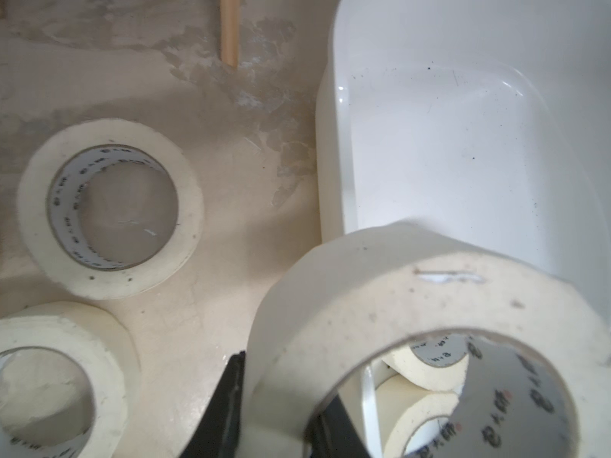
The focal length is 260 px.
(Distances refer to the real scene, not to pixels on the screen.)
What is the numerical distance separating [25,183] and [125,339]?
0.119m

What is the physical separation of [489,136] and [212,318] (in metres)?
0.344

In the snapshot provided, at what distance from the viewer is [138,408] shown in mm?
187

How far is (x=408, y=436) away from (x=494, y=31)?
0.327 metres

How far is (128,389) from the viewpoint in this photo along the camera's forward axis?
0.547 ft

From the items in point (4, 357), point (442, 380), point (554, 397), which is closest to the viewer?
point (554, 397)

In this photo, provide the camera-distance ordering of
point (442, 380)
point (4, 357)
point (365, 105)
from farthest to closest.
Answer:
1. point (365, 105)
2. point (442, 380)
3. point (4, 357)

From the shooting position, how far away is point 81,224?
0.178 m

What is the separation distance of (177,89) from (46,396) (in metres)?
0.241

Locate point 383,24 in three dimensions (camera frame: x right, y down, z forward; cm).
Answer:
(5.9, -14.7, 20.0)

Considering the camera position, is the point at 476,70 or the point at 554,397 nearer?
the point at 554,397

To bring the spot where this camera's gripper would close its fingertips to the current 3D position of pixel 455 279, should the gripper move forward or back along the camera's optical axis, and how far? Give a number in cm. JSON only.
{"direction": "back", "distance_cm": 3.1}

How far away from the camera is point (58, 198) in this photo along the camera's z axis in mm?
155

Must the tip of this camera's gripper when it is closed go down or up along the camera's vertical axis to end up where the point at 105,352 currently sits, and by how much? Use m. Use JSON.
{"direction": "down", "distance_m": 0.028}

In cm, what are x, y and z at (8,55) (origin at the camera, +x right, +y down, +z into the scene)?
(-22.2, -12.1, 16.5)

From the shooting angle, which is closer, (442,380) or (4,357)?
(4,357)

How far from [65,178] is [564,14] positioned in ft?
1.384

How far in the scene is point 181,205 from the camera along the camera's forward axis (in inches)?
6.67

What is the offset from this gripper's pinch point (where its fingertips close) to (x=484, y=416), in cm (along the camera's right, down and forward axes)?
(7.5, 1.6, 0.7)

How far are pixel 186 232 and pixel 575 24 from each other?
381mm

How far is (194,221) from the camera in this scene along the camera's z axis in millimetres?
173

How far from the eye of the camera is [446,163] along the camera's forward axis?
0.955 ft

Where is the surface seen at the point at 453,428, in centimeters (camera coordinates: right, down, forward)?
(5.8, 7.4, 11.1)

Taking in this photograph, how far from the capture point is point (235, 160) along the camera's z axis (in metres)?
0.218

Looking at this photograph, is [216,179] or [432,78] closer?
[216,179]

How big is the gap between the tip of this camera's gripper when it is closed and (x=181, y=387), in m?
0.153

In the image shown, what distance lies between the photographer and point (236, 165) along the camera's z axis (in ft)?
0.717
